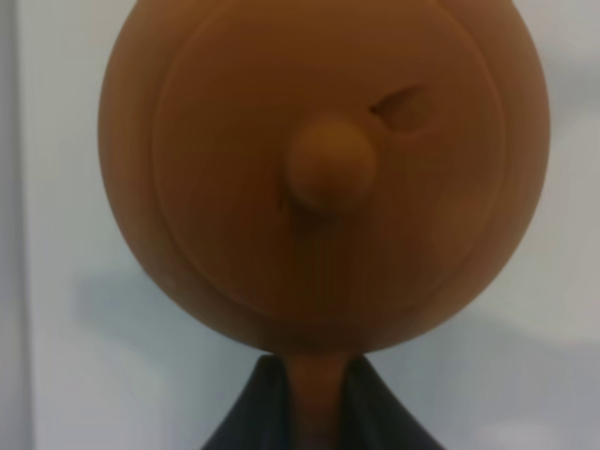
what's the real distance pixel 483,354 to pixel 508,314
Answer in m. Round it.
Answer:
0.02 m
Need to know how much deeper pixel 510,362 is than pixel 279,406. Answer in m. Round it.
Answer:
0.11 m
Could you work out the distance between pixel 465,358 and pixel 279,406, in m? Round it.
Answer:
0.14 m
